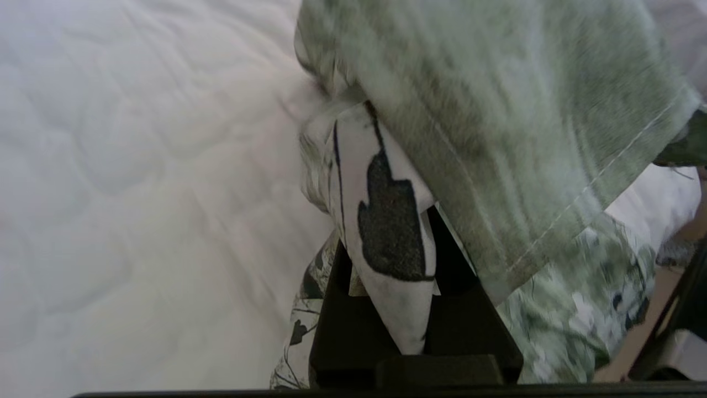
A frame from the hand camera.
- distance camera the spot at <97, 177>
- 30.3 centimeters
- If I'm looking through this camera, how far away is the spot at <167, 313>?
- 28.6 centimeters
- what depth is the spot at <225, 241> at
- 31.6 centimeters
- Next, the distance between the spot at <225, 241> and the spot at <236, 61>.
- 17.9 centimeters
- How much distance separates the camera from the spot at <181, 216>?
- 30.7 centimeters
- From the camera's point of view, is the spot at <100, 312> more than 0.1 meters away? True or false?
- true
